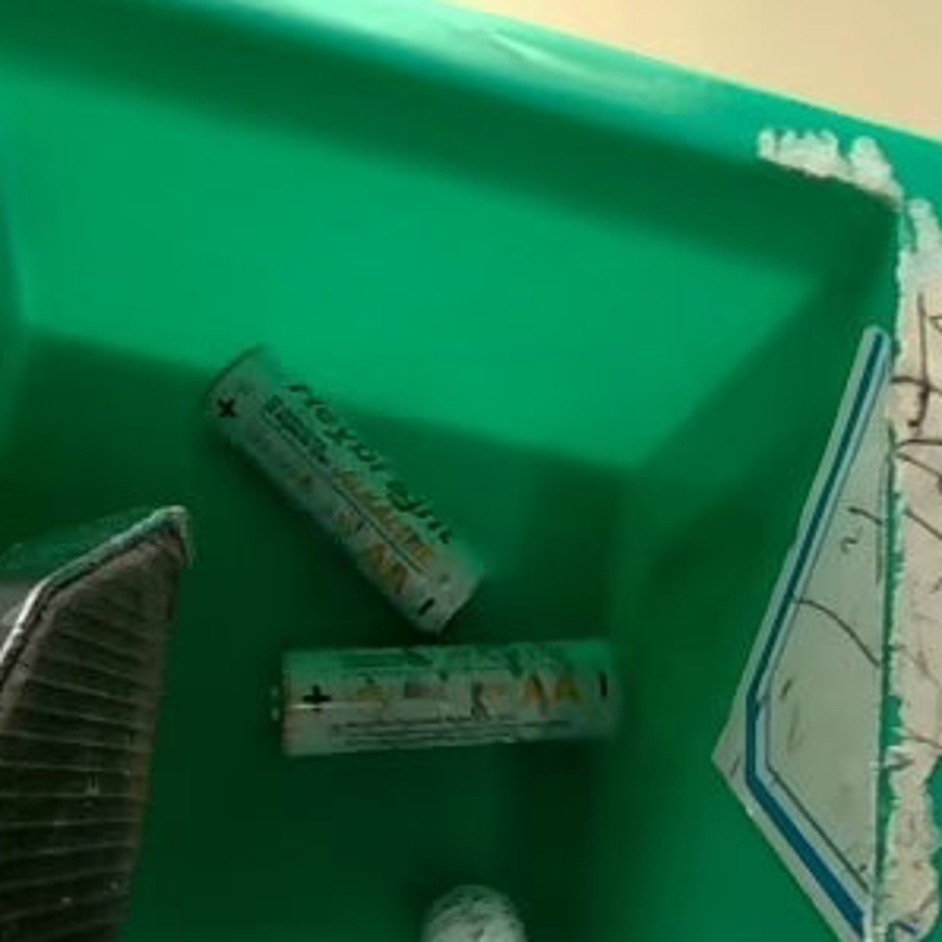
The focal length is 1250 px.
- The length of the battery at [267, 412] is what?
- Roughly 4.9 cm.
- Would you mind estimating how wide the battery at [267, 412] is?
- Roughly 1.3 cm.
